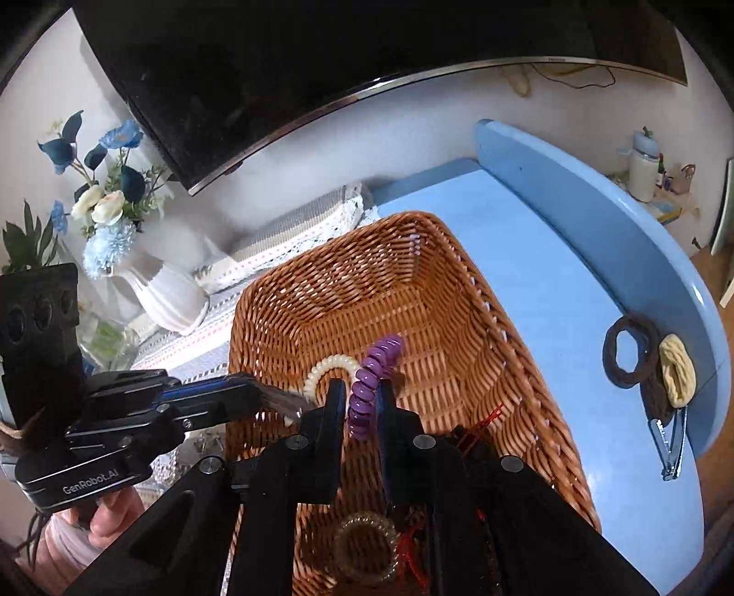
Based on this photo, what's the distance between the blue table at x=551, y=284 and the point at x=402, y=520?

Approx. 218 mm

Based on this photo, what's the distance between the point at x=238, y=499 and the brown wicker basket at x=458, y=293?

Approx. 169 mm

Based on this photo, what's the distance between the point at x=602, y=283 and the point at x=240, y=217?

Approx. 494 mm

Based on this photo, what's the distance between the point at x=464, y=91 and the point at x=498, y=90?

Approx. 61 mm

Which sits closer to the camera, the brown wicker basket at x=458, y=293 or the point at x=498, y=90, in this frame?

The brown wicker basket at x=458, y=293

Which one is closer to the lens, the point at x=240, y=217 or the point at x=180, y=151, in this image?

The point at x=180, y=151

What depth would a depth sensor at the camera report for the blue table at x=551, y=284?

Approx. 207 mm

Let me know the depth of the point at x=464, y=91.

Approx. 296 mm

